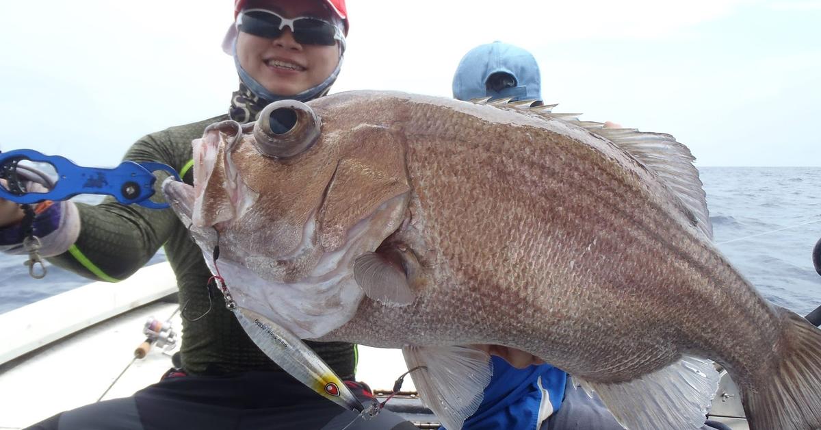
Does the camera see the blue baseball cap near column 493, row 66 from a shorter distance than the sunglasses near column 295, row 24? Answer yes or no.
No

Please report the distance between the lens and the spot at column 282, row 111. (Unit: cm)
Around 45.3 cm

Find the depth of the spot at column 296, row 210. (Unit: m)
Around 0.447 m

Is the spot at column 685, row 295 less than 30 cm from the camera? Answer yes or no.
No

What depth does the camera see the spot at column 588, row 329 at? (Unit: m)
Around 0.507 m

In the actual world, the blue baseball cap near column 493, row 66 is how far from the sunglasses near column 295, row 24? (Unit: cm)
Around 47.2 cm

